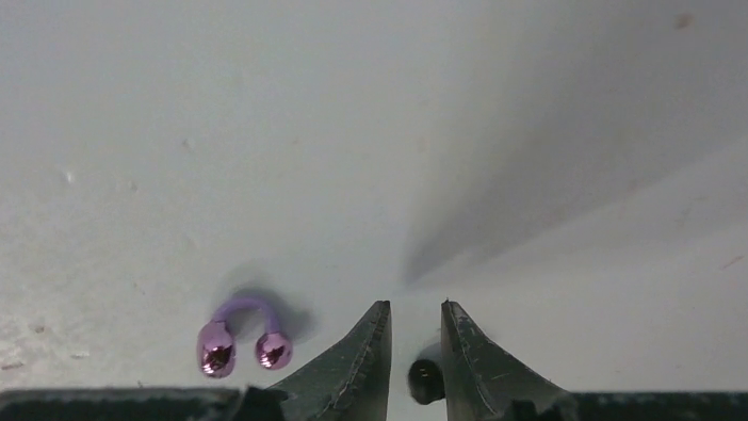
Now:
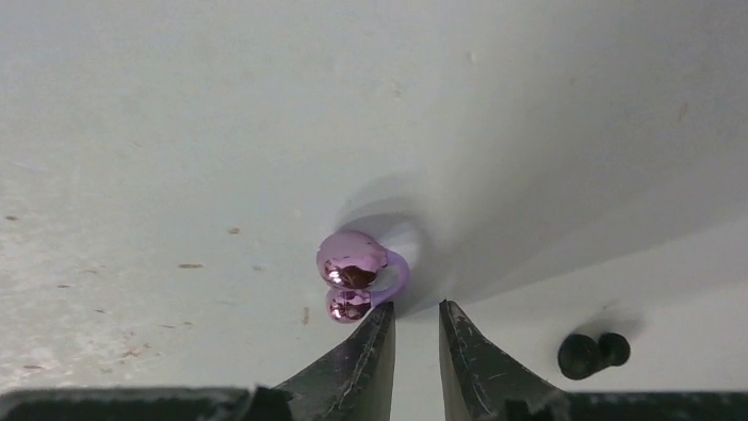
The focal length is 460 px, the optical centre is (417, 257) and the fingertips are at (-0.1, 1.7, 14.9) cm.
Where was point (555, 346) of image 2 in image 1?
[406, 370]
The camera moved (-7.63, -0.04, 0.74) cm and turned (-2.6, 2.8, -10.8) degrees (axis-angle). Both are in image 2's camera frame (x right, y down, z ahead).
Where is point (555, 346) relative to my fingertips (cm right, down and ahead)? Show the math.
Same point in image 1: (406, 370)
Lens distortion: small
Without the rotation = (406, 370) rotated by (2.6, -2.8, 10.8) degrees = (365, 342)
Shift in x = 365 − 555 = -190 px
Pixels from centre = 365 − 417 = -52 px
Depth = (focal length × move right − pixels from centre × move ahead) ÷ shift = (460 × (-7.63) − (-52) × 0.74) ÷ (-190) = (-3509.8 − (-38.48)) ÷ (-190) = -3471.32 ÷ (-190) = 18.3 cm
Right of the camera = (x − centre x) × depth ÷ focal length = (555 − 417) × 18.3 ÷ 460 = 5.5 cm
Down from the camera = (y − centre y) × depth ÷ focal length = (346 − 257) × 18.3 ÷ 460 = 3.5 cm
Offset = (right, down, depth) − fingertips = (5.5, 3.5, 18.3) − (-0.1, 1.7, 14.9) = (5.6, 1.8, 3.4) cm
Between the fingers? no
